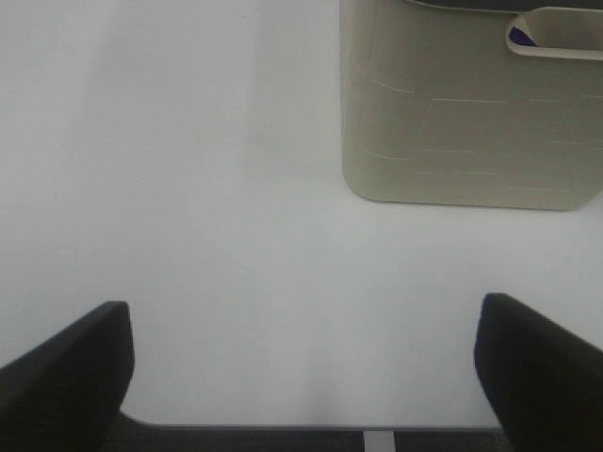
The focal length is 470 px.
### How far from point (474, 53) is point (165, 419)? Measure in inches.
11.4 inches

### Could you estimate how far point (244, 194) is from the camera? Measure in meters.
0.408 meters

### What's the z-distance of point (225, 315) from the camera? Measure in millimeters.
346 millimeters

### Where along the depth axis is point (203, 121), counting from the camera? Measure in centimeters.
45.4 centimeters

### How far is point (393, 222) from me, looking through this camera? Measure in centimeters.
39.5 centimeters

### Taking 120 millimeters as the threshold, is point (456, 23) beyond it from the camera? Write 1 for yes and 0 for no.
1

